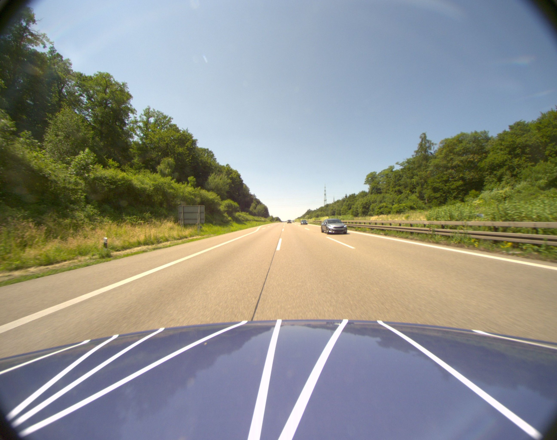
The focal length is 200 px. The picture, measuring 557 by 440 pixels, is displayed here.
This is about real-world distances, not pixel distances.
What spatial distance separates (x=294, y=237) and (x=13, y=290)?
14928 mm

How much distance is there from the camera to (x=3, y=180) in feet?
35.2

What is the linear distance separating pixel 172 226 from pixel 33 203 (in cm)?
978

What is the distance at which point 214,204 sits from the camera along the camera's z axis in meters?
42.5

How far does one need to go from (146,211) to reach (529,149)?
80.5 m

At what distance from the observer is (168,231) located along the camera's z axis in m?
18.1

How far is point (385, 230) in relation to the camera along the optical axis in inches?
631

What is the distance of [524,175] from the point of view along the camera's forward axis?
41279 mm

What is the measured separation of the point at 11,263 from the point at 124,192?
1330cm

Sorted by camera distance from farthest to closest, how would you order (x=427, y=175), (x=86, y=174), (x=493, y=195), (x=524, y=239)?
(x=427, y=175) > (x=493, y=195) > (x=86, y=174) > (x=524, y=239)

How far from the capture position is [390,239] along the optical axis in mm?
13787

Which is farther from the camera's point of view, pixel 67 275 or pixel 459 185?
pixel 459 185

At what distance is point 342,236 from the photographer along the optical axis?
1666 centimetres

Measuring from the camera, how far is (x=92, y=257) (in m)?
9.87

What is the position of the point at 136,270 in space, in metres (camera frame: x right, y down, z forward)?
(-5.19, 1.75, 7.09)

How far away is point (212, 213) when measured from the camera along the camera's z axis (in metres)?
41.7

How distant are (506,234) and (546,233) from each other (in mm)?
1667

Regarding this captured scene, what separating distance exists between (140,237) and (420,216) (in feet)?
186

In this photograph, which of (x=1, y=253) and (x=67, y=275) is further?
(x=1, y=253)

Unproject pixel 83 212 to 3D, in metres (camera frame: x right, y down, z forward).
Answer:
(-14.70, -0.75, 14.66)

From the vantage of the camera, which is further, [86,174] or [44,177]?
[86,174]

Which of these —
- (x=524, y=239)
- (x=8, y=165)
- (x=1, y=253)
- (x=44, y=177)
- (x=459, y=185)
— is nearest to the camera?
(x=524, y=239)

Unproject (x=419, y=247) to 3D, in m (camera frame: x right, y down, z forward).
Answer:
(7.17, 1.29, 10.00)
